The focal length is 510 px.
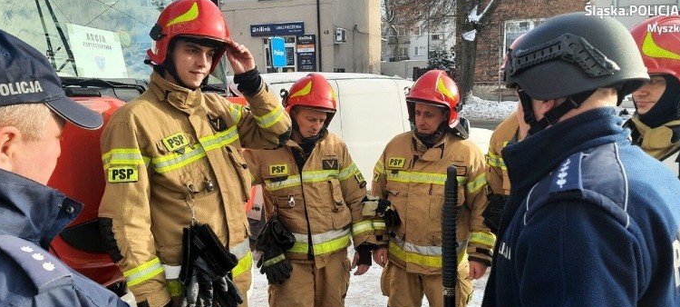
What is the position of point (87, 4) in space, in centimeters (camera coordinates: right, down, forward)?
(-147, -86, 291)

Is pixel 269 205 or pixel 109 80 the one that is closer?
pixel 109 80

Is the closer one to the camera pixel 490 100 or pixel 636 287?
pixel 636 287

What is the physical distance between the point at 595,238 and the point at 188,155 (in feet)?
5.81

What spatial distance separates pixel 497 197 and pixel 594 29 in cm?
201

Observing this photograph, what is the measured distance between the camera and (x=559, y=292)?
1118 millimetres

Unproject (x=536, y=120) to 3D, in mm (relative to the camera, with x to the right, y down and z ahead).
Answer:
(529, -89, 1381)

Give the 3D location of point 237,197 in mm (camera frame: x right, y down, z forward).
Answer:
(-513, 219, 2502)

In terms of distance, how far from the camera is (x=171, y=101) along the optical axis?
2379 mm

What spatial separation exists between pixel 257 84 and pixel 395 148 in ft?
4.27

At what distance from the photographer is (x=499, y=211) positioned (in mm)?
3098

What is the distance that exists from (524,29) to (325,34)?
29.8 ft

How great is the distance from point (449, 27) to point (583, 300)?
1239 inches

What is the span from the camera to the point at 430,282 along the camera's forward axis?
11.1ft

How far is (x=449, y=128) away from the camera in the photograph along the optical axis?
3.52 m

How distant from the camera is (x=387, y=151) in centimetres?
366

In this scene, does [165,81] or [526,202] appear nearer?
[526,202]

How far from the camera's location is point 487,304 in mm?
1485

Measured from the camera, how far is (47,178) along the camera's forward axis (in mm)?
1262

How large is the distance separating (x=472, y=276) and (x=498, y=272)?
2.05 metres

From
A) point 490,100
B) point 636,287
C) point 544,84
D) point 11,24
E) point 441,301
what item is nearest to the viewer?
point 636,287

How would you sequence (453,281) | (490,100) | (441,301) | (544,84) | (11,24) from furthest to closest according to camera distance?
(490,100) > (441,301) > (11,24) > (453,281) > (544,84)

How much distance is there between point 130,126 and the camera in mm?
2150
